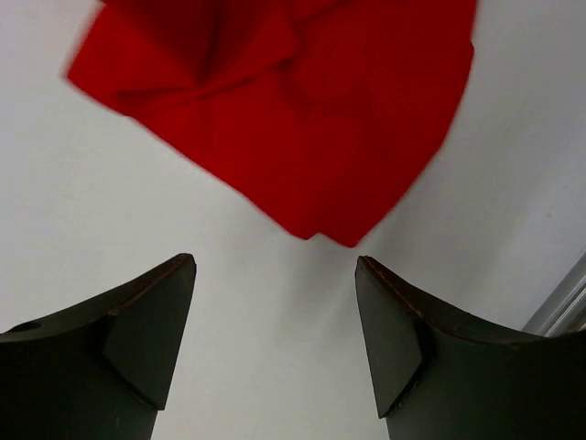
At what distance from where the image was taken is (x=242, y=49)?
223mm

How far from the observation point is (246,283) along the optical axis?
0.285m

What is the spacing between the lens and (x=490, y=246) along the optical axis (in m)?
0.243

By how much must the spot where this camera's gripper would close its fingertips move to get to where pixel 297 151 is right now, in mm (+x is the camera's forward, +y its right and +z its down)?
(85, 13, -63)

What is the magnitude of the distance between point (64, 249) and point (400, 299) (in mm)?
297

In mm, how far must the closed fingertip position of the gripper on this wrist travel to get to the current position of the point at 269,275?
133

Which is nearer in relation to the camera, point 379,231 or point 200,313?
point 379,231

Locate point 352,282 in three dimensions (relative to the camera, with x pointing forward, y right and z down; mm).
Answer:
(272, 51, 45)

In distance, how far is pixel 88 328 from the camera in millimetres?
75

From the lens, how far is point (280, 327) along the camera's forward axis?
0.960 feet

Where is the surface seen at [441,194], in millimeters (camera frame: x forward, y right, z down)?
(238, 103, -19)

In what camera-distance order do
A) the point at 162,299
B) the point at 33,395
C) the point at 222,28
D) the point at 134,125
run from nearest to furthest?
the point at 33,395
the point at 162,299
the point at 222,28
the point at 134,125

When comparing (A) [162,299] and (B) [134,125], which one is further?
(B) [134,125]

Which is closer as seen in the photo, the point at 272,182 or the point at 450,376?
the point at 450,376

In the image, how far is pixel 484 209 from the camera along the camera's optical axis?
0.772 feet

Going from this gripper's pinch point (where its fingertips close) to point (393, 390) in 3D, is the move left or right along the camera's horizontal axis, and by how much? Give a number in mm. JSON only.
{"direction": "right", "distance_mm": 34}

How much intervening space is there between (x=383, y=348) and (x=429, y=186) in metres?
0.160

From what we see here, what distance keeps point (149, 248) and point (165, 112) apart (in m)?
0.109

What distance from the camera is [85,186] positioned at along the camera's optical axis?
10.94 inches

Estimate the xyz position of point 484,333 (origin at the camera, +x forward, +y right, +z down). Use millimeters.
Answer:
(69, 39, 21)

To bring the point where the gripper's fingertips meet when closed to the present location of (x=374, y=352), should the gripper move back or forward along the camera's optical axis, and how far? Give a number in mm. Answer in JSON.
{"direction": "back", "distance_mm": 33}

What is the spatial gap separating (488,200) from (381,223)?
2.75 inches

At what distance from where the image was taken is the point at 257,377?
0.311 meters

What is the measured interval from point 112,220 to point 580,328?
0.350 meters

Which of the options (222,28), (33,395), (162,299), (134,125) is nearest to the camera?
(33,395)

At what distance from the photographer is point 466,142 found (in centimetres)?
22.5

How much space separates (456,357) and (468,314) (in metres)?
0.030
